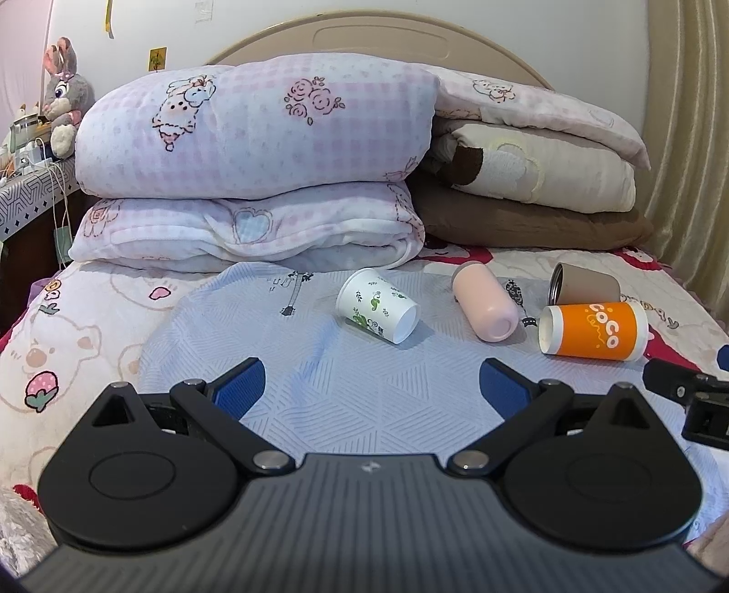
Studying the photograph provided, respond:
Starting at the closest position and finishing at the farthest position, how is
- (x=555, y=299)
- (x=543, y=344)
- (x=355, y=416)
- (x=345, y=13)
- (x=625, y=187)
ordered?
(x=355, y=416) → (x=543, y=344) → (x=555, y=299) → (x=625, y=187) → (x=345, y=13)

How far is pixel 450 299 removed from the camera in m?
0.47

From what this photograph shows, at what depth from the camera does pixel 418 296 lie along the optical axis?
1.539 ft

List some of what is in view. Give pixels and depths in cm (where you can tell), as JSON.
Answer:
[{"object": "pink cup", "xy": [485, 302], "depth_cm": 38.1}, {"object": "pale blue mat", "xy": [365, 392], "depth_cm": 32.1}, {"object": "brown cup", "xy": [584, 284], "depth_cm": 39.7}, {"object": "plush rabbit", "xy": [64, 96]}]

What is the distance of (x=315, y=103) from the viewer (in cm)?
41.3

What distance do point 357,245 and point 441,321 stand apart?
18.5 centimetres

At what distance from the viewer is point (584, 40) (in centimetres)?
78.2

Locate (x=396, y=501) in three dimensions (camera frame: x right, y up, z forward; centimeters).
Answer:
(0.5, -3.8, 5.0)

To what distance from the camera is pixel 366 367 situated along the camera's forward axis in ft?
1.15

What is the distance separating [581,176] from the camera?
0.58 meters

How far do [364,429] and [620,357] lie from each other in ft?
1.04

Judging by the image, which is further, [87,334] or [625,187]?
[625,187]

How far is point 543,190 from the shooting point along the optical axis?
59.6 centimetres

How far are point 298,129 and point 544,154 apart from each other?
464mm

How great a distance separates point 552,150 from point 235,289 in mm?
630

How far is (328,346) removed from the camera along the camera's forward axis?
1.234ft

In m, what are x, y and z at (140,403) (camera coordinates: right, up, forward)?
(-0.064, -0.034, 0.075)

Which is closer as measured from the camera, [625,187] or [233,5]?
[625,187]
